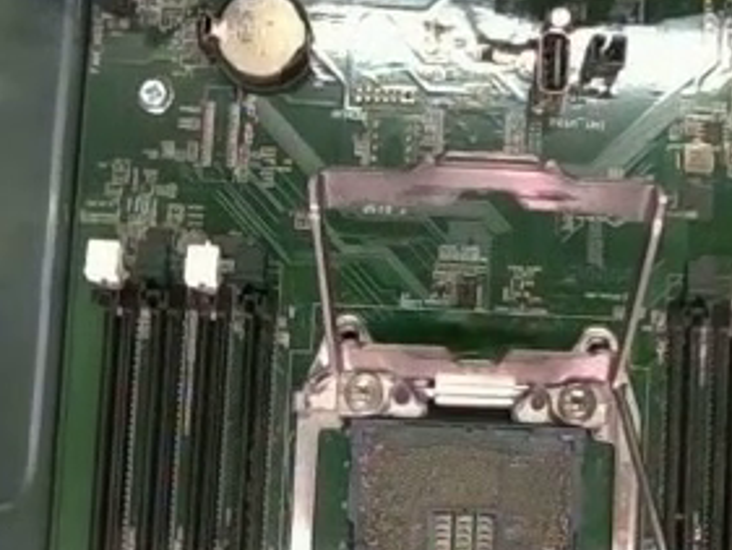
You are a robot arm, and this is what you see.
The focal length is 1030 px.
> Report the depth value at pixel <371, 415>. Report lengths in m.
0.228 m.
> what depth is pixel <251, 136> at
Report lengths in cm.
24.2 cm.
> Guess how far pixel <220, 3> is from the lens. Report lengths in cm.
24.5 cm.
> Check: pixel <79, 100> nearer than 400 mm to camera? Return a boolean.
True
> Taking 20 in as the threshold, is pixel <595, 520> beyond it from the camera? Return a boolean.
False
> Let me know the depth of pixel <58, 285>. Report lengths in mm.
238 mm.
